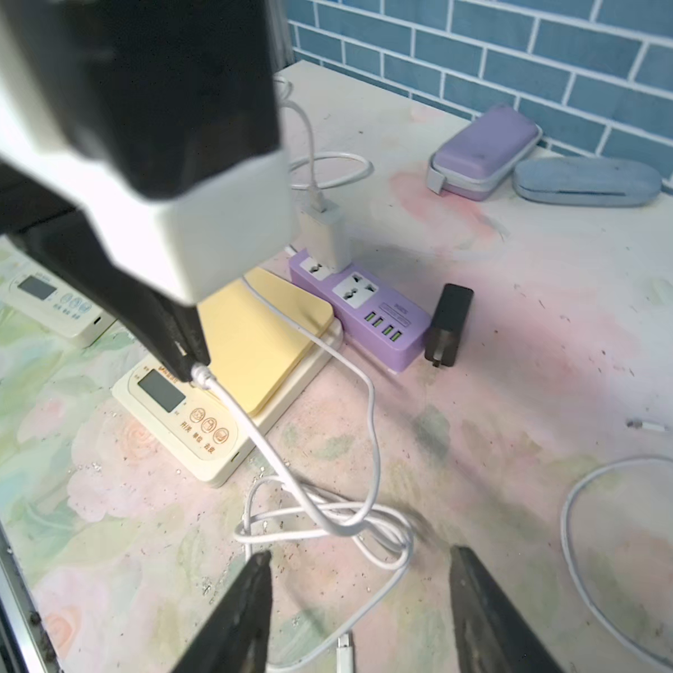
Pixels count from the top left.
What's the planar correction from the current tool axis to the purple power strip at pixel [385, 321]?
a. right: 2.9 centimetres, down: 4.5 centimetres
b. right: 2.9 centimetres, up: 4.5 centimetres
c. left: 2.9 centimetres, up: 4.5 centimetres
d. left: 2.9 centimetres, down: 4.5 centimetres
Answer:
a
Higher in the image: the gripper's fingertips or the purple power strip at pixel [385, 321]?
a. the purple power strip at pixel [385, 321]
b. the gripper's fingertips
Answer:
a
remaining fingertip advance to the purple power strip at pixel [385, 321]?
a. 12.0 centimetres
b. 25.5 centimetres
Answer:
b
